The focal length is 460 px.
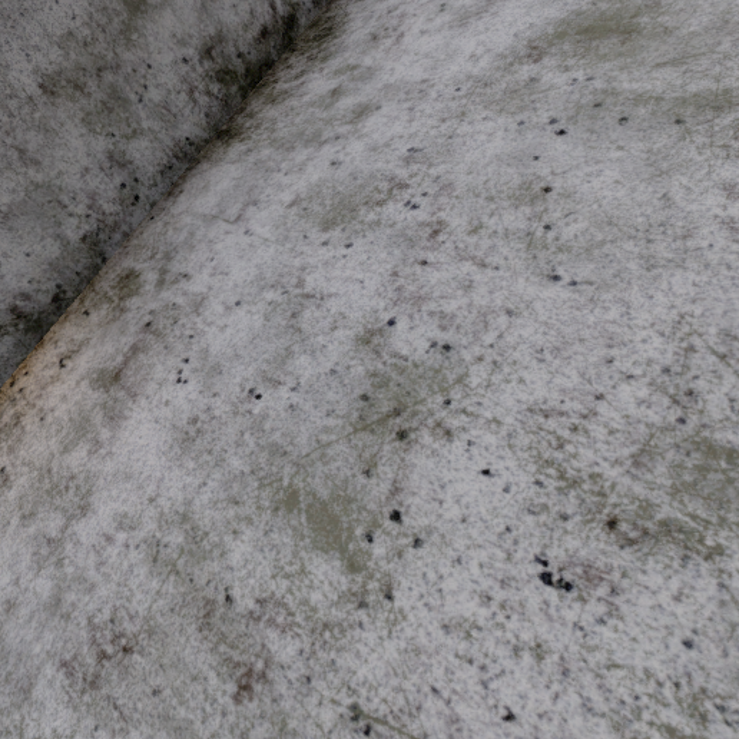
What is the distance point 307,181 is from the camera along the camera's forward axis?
1.53m

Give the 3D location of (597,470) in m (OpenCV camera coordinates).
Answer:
(0.36, 0.16, 0.76)

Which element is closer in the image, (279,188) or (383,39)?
(279,188)

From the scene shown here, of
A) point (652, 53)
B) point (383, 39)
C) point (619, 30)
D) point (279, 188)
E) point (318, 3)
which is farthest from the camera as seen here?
point (318, 3)

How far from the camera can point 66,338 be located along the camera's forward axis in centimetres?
165

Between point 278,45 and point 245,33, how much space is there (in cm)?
21

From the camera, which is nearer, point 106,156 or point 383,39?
point 106,156

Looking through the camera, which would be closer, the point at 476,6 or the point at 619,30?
the point at 619,30

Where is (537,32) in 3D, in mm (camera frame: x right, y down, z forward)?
(528, -1070, 1427)

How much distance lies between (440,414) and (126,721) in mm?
812

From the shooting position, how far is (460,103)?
140 centimetres

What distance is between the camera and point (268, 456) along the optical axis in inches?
40.3

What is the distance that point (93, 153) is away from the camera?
1.68 meters

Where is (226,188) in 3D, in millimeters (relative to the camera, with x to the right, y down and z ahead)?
(-567, -721, 1740)

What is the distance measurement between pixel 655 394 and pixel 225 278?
3.88 feet

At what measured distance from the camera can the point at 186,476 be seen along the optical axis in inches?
42.9

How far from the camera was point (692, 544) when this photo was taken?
0.68 meters

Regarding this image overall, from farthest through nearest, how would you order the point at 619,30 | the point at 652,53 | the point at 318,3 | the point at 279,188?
the point at 318,3 > the point at 279,188 > the point at 619,30 > the point at 652,53

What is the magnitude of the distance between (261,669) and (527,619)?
0.46 meters

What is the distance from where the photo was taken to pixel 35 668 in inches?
38.9

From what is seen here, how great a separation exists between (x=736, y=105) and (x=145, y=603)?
1.64 m

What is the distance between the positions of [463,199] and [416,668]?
1.02 meters

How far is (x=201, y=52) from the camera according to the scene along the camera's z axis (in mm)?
1895
